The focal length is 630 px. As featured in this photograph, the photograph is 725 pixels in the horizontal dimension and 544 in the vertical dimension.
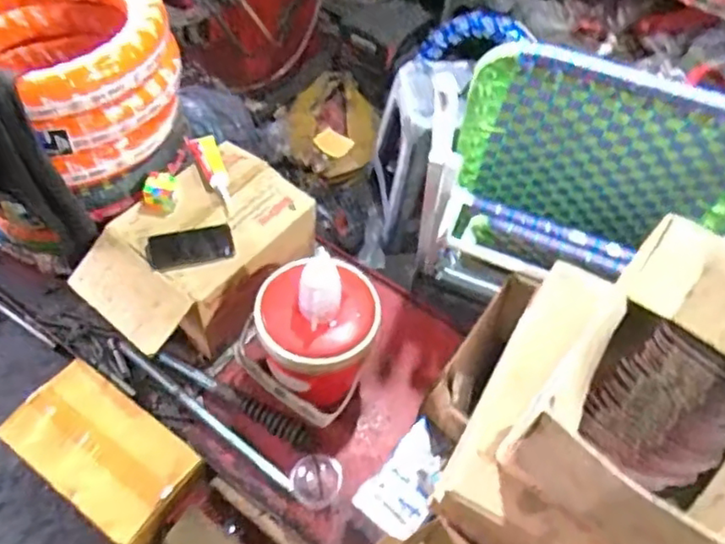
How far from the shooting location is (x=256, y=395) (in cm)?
134.2

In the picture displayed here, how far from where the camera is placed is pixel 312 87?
2.15 metres

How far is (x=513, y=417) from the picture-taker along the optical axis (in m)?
0.94

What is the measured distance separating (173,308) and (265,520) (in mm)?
454

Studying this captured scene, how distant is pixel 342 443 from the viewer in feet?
4.43

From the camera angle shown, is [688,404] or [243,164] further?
[243,164]

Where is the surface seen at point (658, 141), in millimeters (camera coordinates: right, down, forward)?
(475, -210, 1017)

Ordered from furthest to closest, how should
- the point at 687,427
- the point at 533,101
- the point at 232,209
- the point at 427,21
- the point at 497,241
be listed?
the point at 427,21 → the point at 232,209 → the point at 497,241 → the point at 533,101 → the point at 687,427

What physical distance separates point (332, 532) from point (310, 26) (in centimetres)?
154.4

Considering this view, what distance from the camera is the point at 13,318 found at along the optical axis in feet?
5.30

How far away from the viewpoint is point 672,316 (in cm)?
90.6

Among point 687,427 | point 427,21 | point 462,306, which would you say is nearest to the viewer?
point 687,427

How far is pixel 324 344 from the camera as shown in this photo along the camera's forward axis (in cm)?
126.8

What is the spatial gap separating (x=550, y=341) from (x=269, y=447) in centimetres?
63.0

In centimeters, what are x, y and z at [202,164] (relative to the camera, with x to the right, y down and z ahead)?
(-35.6, -23.9, 140.7)

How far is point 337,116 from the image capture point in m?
2.14

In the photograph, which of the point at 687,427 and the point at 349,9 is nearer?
the point at 687,427

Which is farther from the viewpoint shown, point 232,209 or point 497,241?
point 232,209

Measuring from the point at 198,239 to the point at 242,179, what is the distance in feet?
0.61

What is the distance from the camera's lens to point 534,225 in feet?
4.00

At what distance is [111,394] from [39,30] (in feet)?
2.60

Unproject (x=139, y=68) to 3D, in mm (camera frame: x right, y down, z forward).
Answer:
(-408, -374, 1161)

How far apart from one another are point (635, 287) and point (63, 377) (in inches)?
44.10
